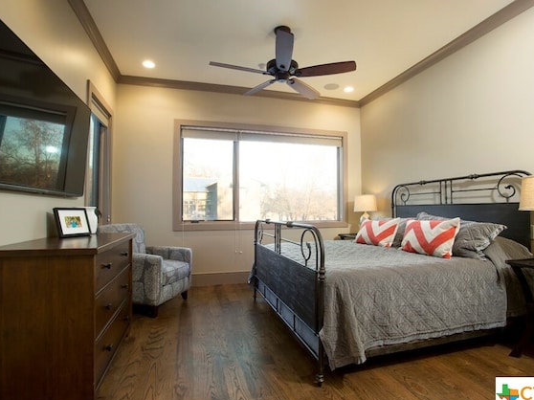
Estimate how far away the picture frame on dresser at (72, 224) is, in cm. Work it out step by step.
Edges: (55, 222), (89, 222)
True size: about 23.3 cm
Size in the image = 89 - 55 = 34 px
Focal length: about 300 px
Distance = focal length * true size / size in the image = 300 * 23.3 / 34 = 205.6 cm
